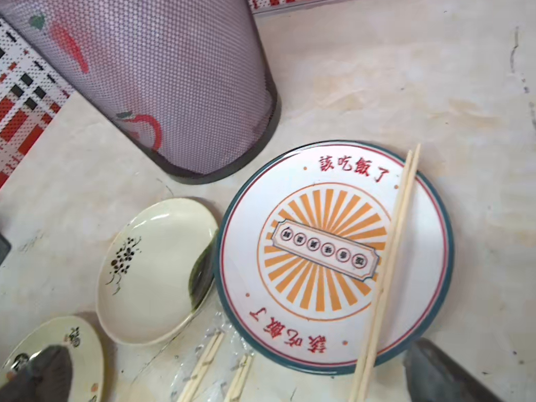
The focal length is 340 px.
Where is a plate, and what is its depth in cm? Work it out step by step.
Position in the image: (153, 288)
Edge pixels: (149, 343), (162, 201)
Span in pixels = √((162 − 149)² + (343 − 201)²) = 143 px
Real span ≈ 14.7 cm
Depth = focal length × real span ÷ span in pixels = 340 × 14.7 ÷ 143 = 35.0 cm
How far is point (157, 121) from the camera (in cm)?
35.3
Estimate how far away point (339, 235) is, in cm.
31.3
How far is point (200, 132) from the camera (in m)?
0.368
